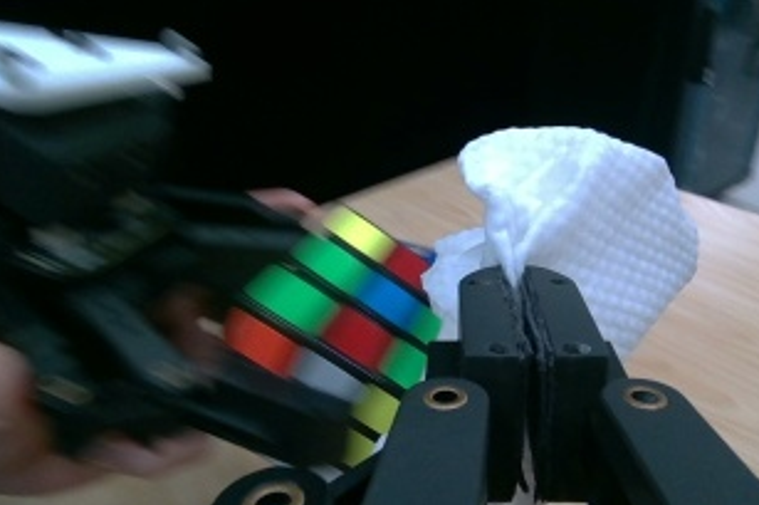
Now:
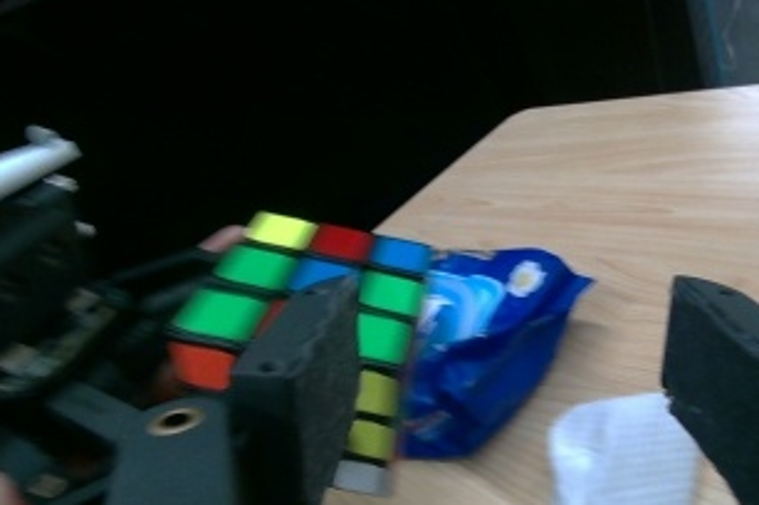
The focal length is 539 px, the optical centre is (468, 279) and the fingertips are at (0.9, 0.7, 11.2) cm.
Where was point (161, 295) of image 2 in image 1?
[207, 230]
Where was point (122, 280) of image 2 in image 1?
[173, 197]
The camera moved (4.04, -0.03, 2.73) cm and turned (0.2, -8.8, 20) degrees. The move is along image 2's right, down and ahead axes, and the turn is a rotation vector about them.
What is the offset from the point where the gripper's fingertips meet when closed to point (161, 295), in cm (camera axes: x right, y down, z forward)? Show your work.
In image 1: (207, 230)
Lens distortion: small
Without the rotation = (207, 230) rotated by (-0.2, 8.8, -20) degrees = (301, 308)
Parallax in x = 301 - 161 = 140 px
Pixels from centre = 301 - 468 = -167 px
Depth = (focal length * move right - pixels from centre * move ahead) / parallax = (539 * 4.04 - (-167) * 2.73) / 140 = (2177.56 - (-455.91)) / 140 = 2633.47 / 140 = 18.8 cm
Right of the camera = (x - centre x) * depth / focal length = (161 - 468) * 18.8 / 539 = -10.7 cm
Down from the camera = (y - centre y) * depth / focal length = (295 - 279) * 18.8 / 539 = 0.6 cm
From the fingertips = (right, down, depth) - fingertips = (-10.7, 0.6, 18.8) - (0.9, 0.7, 11.2) = (-11.6, -0.1, 7.6) cm
Between the fingers? no
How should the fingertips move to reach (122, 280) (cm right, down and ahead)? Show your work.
In image 1: (173, 197)
Lens distortion: small
Without the rotation = (173, 197) rotated by (-0.2, 8.8, -20) degrees = (263, 289)
Parallax in x = 263 - 122 = 141 px
Pixels from centre = 263 - 468 = -205 px
Depth = (focal length * move right - pixels from centre * move ahead) / parallax = (539 * 4.04 - (-205) * 2.73) / 141 = (2177.56 - (-559.65)) / 141 = 2737.21 / 141 = 19.4 cm
Right of the camera ≈ -12.6 cm
Down from the camera ≈ 0.1 cm
From the fingertips = (right, down, depth) - fingertips = (-12.6, 0.1, 19.4) - (0.9, 0.7, 11.2) = (-13.5, -0.6, 8.2) cm
Between the fingers? no
